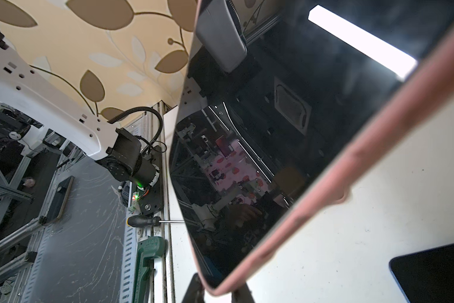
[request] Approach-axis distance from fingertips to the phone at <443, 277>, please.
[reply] about 3.1 inches
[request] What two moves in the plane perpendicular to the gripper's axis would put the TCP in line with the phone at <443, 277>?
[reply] 9.6 inches right and 4.1 inches down
